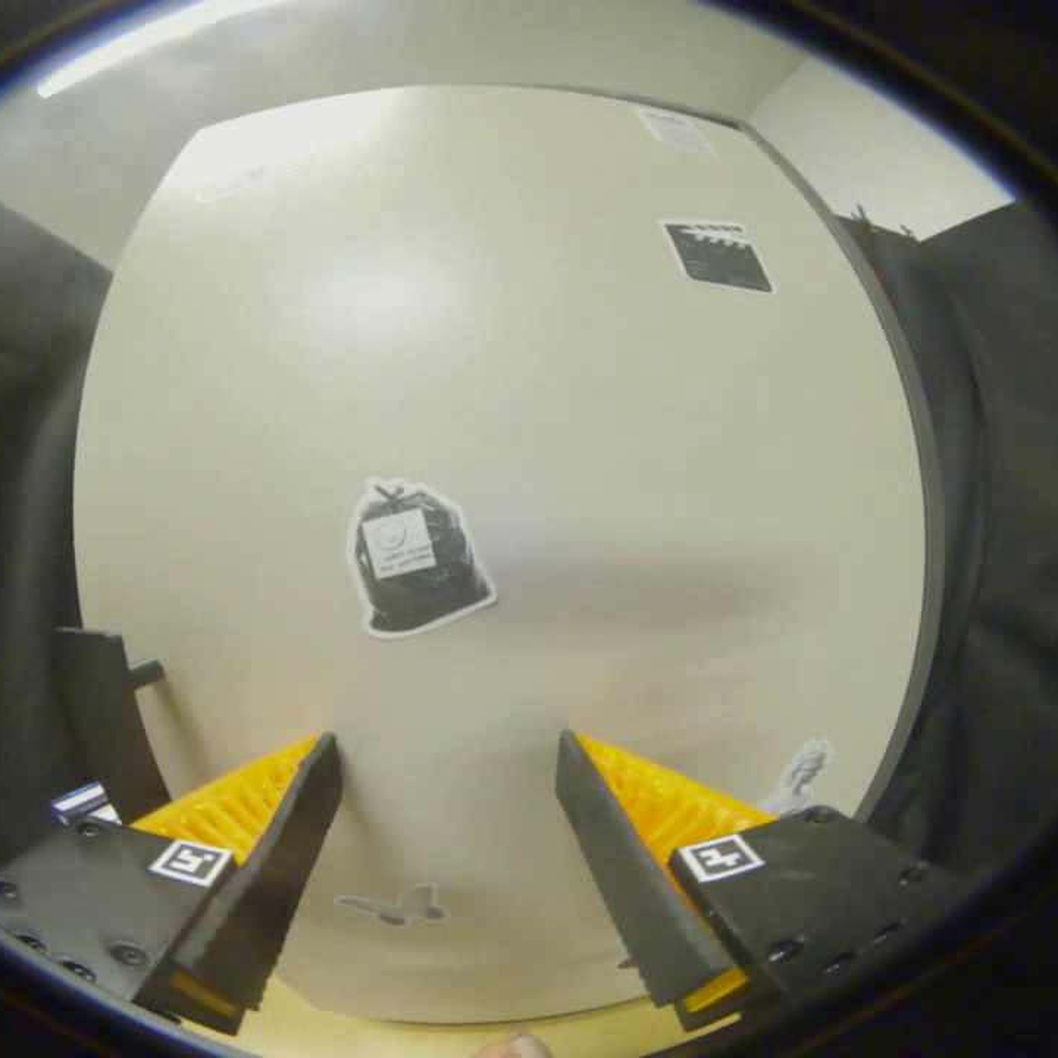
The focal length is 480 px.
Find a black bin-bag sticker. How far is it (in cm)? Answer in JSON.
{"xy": [422, 578], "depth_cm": 14.3}
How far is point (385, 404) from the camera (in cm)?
14.6
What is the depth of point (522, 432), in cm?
14.4
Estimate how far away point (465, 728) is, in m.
0.140
